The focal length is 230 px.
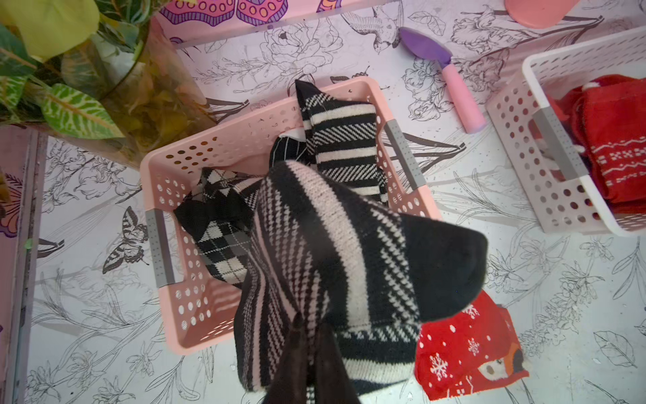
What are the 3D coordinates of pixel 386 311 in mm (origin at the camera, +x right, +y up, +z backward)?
(28, -40, -85)

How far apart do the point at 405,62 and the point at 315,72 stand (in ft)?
0.49

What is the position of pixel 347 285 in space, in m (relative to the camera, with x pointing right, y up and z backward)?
(0.013, -0.030, -0.083)

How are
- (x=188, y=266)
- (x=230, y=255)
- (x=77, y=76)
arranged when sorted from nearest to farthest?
(x=77, y=76) → (x=188, y=266) → (x=230, y=255)

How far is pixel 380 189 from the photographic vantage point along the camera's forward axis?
0.989 ft

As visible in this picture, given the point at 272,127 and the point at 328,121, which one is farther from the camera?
the point at 272,127

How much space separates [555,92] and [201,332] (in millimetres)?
582

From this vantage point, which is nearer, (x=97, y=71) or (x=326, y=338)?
(x=326, y=338)

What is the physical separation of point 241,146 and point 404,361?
0.938ft

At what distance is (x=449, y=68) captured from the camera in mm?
336

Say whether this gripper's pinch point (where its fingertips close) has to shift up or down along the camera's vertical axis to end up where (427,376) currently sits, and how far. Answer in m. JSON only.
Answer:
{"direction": "down", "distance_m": 0.140}

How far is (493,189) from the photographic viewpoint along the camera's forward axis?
1.050ft

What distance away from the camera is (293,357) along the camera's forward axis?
0.227 ft

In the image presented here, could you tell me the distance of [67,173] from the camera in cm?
35.4

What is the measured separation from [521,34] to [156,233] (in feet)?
2.00

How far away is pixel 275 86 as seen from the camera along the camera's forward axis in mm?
376

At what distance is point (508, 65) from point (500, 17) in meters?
0.09

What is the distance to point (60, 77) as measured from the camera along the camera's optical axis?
0.16 metres

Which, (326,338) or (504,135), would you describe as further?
(504,135)

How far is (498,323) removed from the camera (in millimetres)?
271

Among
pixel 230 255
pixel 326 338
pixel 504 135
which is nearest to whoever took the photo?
pixel 326 338

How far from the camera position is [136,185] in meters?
0.34

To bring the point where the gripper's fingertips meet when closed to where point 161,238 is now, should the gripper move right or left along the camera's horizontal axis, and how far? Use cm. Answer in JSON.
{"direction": "left", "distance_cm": 16.1}

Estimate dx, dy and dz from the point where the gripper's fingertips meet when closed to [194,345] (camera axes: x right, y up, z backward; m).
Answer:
(-0.111, -0.081, -0.120)

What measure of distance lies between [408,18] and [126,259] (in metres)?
0.58

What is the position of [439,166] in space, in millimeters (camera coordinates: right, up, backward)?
(186, 43, -331)

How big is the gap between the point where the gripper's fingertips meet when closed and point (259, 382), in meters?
0.04
